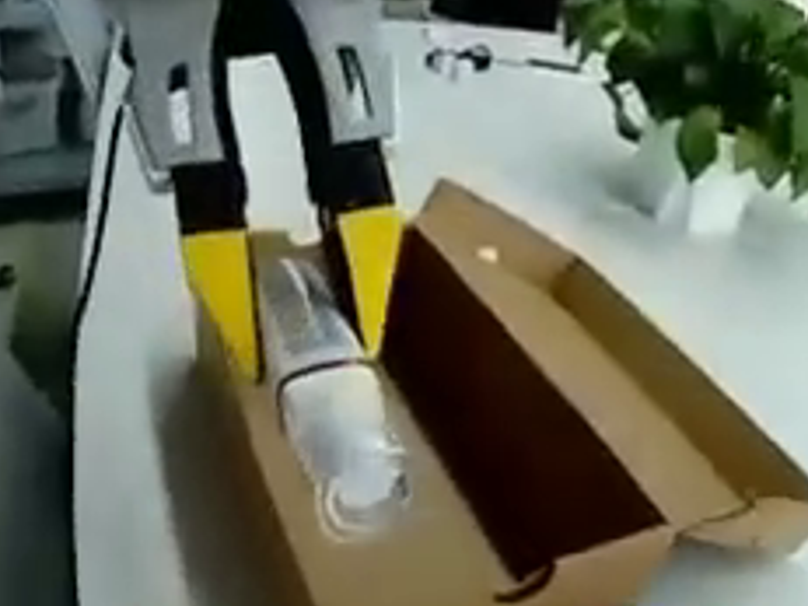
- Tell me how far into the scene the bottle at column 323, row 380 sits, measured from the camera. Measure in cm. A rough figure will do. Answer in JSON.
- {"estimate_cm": 20}
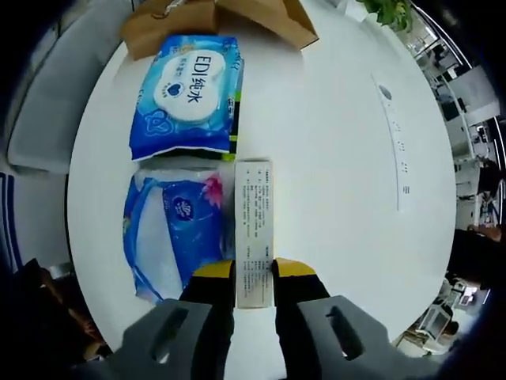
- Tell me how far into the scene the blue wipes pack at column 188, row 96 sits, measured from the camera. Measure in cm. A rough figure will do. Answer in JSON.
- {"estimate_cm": 14}
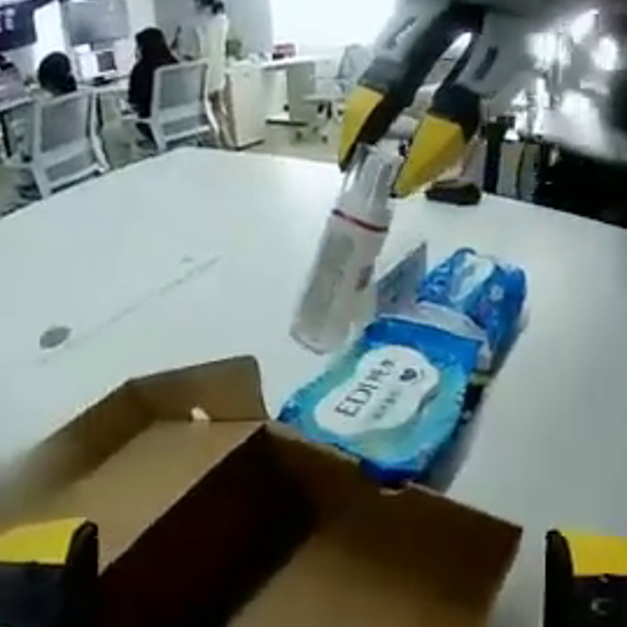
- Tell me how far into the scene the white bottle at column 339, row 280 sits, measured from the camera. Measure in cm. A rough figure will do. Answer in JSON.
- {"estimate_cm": 27}
